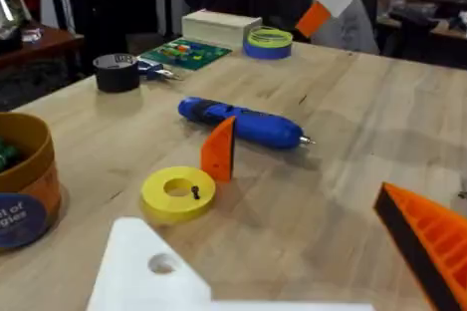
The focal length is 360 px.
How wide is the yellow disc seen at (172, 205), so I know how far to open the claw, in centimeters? 8.7cm
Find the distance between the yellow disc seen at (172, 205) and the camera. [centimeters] 41.0cm
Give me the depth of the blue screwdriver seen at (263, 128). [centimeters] 51.9cm
